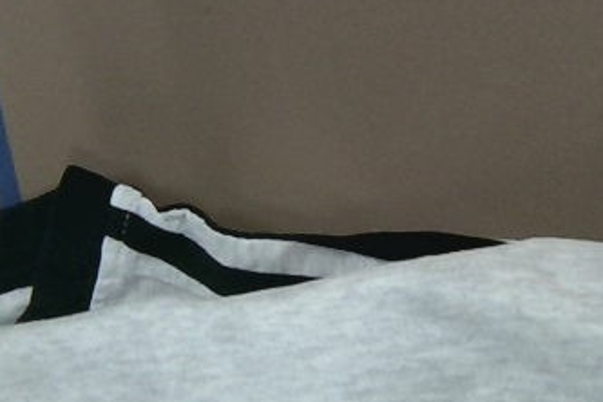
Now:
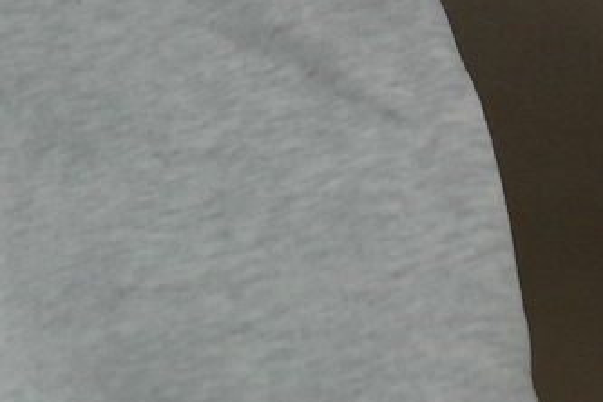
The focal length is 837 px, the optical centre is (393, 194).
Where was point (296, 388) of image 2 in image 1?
out of view
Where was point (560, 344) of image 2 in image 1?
out of view
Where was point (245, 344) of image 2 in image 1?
out of view
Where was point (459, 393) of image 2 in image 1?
out of view
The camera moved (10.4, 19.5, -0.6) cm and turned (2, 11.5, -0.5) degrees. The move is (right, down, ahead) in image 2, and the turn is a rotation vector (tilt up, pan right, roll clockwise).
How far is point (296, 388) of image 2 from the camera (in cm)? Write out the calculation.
Match in image 1: out of view, so can't triangulate
Estimated depth: about 20.5 cm
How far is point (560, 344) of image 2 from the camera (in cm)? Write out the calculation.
Match in image 1: out of view, so can't triangulate
Estimated depth: about 24.4 cm
